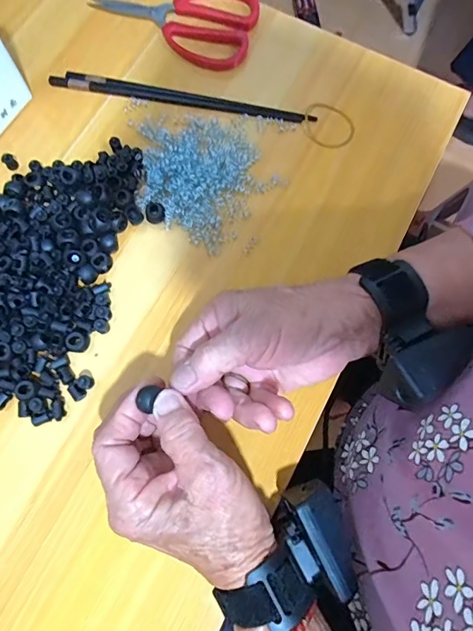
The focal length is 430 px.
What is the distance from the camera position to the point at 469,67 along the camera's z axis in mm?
846

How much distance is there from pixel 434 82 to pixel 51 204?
38.0 centimetres

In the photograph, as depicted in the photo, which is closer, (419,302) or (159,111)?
(419,302)

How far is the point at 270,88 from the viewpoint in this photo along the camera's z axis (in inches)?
16.01

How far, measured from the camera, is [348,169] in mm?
392

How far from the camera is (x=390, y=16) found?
1.150 meters

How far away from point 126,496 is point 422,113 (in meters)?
0.420

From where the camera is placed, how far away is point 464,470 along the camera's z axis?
24.5 cm

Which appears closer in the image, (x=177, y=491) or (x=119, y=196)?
(x=177, y=491)

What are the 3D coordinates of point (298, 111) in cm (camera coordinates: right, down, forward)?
(5.9, -19.2, 40.3)

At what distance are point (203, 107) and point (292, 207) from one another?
128mm

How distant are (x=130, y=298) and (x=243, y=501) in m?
0.186

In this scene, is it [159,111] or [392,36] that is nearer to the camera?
[159,111]

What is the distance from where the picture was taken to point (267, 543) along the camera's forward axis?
9.84 inches

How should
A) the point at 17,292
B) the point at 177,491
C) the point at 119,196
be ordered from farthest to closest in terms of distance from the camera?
the point at 119,196, the point at 17,292, the point at 177,491

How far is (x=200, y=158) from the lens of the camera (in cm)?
37.1

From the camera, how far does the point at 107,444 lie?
0.255 metres

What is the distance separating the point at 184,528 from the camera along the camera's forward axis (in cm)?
23.3

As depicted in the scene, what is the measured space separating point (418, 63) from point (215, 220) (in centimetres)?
120.3

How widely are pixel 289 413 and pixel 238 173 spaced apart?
0.220m

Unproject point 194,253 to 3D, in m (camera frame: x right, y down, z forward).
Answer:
(-0.035, -0.052, 0.359)

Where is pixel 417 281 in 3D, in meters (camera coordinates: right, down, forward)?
(0.117, -0.022, 0.275)

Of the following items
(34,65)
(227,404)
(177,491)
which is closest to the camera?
(177,491)
